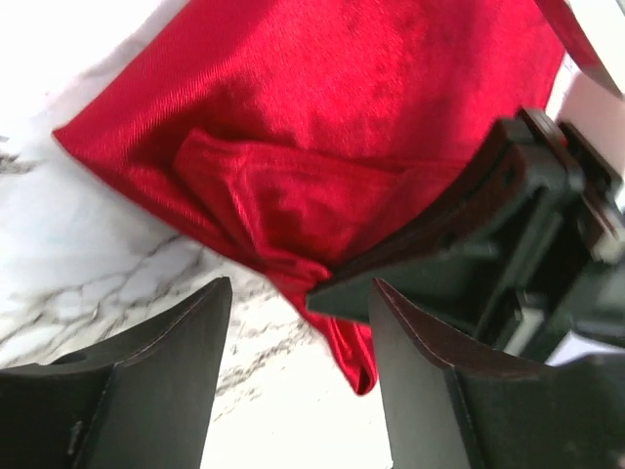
Counting only the direction the gripper points, the cloth at (285, 129) is ahead of the jaw tips by 4.9 centimetres.
Compared with the fingertips, the cloth at (285, 129) sits off to the side by 0.5 centimetres left.
